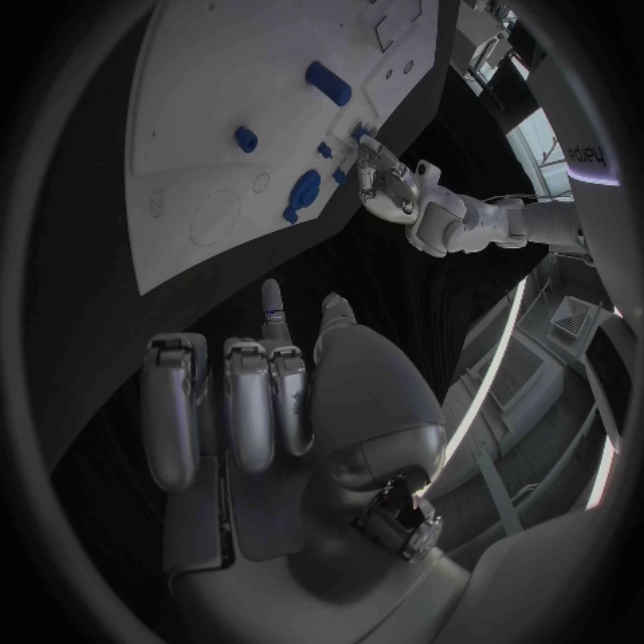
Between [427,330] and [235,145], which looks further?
[427,330]

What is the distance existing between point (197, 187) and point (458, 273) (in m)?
1.600

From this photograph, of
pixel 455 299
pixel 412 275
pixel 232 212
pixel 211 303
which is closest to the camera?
pixel 232 212

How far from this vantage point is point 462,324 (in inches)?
48.57

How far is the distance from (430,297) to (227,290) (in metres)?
1.142

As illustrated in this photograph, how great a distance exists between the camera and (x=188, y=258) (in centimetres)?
16.6

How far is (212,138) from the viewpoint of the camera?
8.5cm

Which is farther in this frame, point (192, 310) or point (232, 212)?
point (192, 310)

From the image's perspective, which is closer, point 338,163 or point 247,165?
point 247,165

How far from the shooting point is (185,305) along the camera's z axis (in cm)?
22.8

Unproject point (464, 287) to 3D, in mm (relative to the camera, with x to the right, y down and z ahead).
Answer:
(1211, -227, 1192)

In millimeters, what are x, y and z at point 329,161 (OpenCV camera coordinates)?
(18, -213, 253)

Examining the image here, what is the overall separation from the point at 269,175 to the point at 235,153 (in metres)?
0.075

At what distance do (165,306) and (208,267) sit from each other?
0.074 m

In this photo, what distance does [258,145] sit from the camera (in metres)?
0.122

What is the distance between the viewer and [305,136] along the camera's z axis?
16.9cm

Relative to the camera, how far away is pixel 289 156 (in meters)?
0.163

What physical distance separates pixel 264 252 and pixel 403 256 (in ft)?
2.876

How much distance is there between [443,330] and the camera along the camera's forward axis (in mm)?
1098

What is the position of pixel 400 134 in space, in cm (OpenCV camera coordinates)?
(23.4, -42.8, 37.7)

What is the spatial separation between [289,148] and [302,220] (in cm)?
21.7

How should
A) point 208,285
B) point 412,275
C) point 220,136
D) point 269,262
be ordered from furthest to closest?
1. point 412,275
2. point 269,262
3. point 208,285
4. point 220,136

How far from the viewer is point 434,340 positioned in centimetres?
104.6
